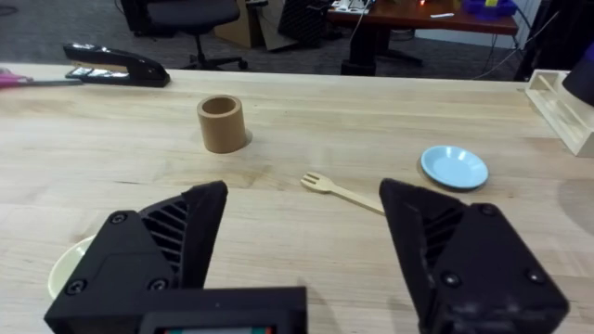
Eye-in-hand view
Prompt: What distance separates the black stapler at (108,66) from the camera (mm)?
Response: 594 mm.

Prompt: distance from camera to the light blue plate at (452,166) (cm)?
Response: 43.7 cm.

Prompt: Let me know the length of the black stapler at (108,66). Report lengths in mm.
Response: 163 mm.

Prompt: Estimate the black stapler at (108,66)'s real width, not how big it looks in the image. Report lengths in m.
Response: 0.060 m.

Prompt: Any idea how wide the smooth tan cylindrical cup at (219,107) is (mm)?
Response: 55 mm.

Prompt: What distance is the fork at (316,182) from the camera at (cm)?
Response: 41.0 cm.

